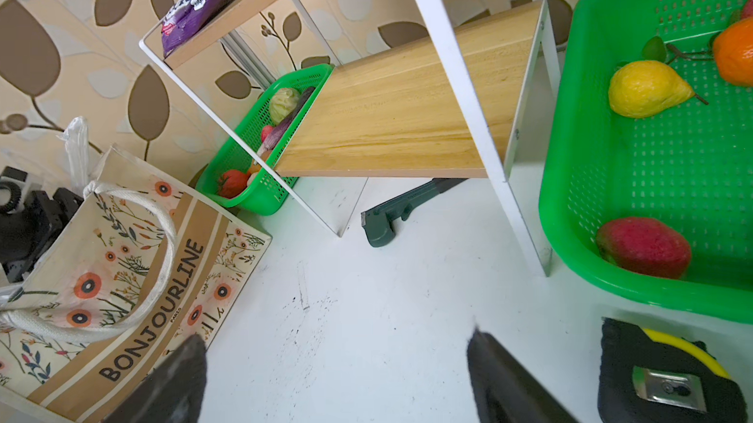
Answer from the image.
Prompt: Gripper fingertips — closer to the yellow pear or the tape measure?
Response: the tape measure

Prompt: Can you see if the green basket at (693, 166) is left of the fingertips? Return a boolean.
Response: false

Prompt: How far forward is the green basket at (693, 166), measured from the fingertips along where the gripper points? No need to be exact.
Response: 20 cm

